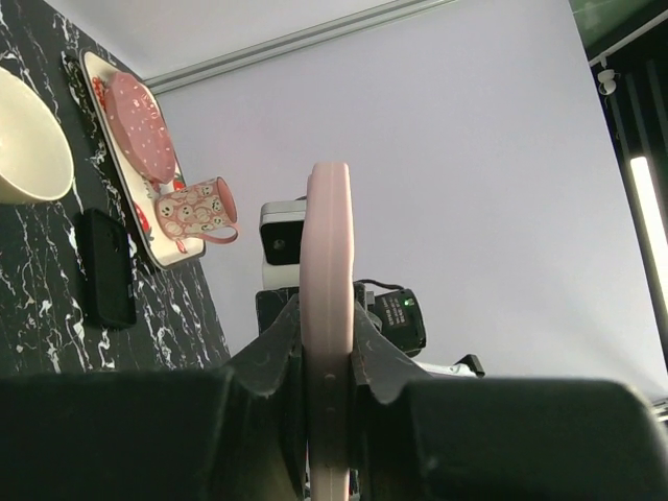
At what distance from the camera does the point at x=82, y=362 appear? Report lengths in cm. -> About 42.5 cm from the camera.
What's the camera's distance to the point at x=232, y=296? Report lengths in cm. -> About 92.5 cm from the camera.
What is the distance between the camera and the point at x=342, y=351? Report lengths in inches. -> Roughly 3.7 in from the viewpoint.
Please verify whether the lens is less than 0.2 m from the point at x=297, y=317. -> yes
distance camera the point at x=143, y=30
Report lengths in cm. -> The point at x=143, y=30 sits about 71.9 cm away.
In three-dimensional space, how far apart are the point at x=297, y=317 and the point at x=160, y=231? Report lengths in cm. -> Estimated: 65.0 cm.
